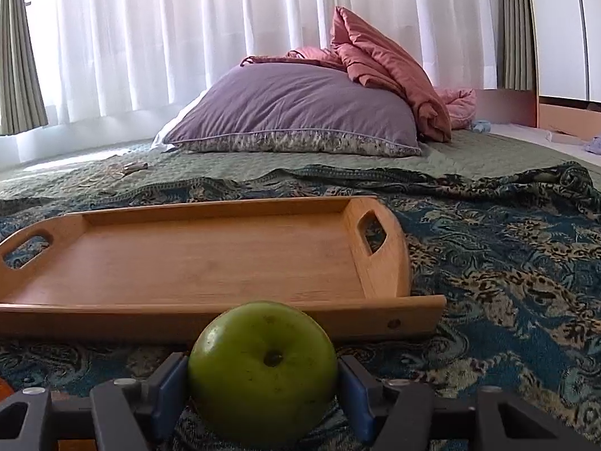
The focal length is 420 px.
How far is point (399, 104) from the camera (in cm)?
95.1
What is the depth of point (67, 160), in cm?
142.3
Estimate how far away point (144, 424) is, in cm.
9.0
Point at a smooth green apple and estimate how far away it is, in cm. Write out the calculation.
Position in the image: (263, 372)
Edges: (188, 365), (336, 384)
Apparent span = √((336 − 188)² + (384 − 365)²) = 149 px
True span ≈ 4.5 cm
Depth = focal length × true span / apparent span = 420 × 4.5 / 149 = 12.7 cm
